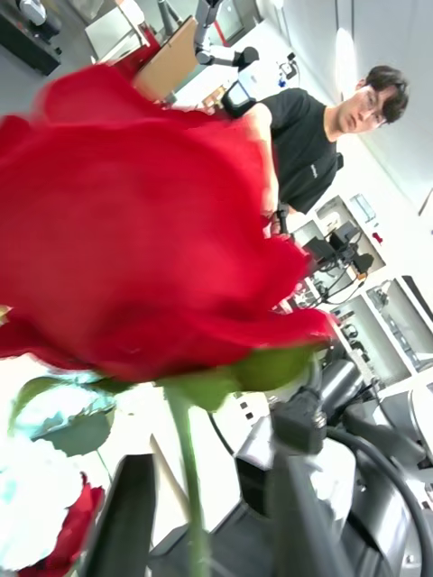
Question: Hey, which is nearer the camera, point column 28, row 376 or point column 165, row 507?
Options: point column 28, row 376 | point column 165, row 507
Answer: point column 28, row 376

Question: What's the straight distance from point column 28, row 376 over to point column 118, row 429?
Options: 15.5 cm | 22.0 cm
Answer: 15.5 cm

Question: Range to point column 118, row 429?
Options: 10.8 cm | 51.1 cm | 18.1 cm | 30.4 cm
Answer: 51.1 cm

Question: In this picture, how far from the camera is point column 211, row 439?
Options: 69.7 cm | 140.3 cm
Answer: 69.7 cm

